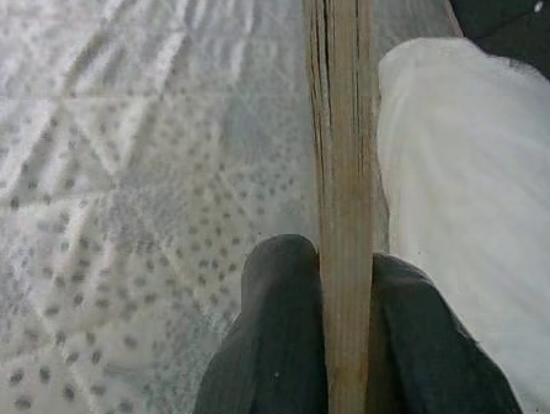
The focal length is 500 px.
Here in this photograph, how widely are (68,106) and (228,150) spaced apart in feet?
0.48

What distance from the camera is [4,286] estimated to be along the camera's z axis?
31.6 cm

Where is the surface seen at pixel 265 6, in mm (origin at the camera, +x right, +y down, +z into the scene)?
(-13, -293, 755)

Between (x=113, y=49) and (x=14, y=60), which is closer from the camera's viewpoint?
(x=14, y=60)

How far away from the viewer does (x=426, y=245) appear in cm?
42.4

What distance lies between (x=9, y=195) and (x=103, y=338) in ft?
0.40

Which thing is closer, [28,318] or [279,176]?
[28,318]

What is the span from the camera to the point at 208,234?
421 millimetres

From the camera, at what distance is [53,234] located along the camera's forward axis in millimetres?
353

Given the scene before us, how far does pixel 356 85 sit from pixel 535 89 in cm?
63.8

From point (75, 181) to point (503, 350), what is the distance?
340 mm

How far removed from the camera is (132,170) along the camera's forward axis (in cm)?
42.5

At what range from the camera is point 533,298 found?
362 mm

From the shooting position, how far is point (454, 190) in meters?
0.46

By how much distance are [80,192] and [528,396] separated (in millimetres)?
355

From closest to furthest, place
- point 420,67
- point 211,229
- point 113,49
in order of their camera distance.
point 211,229, point 113,49, point 420,67

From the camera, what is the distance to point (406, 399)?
2.32 inches

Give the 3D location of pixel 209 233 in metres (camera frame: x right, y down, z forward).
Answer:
(-0.054, 0.023, 0.423)

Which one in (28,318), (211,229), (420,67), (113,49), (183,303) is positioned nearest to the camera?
(28,318)

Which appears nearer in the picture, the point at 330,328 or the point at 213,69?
the point at 330,328

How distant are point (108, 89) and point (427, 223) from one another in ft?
1.03

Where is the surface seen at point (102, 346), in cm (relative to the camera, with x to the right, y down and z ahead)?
(-10.8, 8.9, 32.0)

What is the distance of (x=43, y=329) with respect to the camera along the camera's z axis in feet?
1.02
